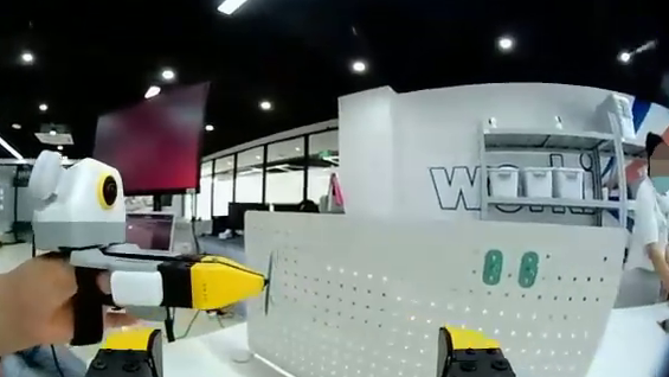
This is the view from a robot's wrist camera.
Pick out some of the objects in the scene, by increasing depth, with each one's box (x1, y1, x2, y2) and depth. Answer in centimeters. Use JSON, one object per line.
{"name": "green plastic pegboard piece", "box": [482, 250, 503, 286], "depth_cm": 23.8}
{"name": "large display screen", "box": [94, 83, 210, 194], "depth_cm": 68.0}
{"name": "computer monitor", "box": [126, 212, 175, 251], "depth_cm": 80.1}
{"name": "white storage bin", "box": [488, 167, 519, 198], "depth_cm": 150.6}
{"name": "computer monitor", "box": [227, 203, 269, 231], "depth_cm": 298.2}

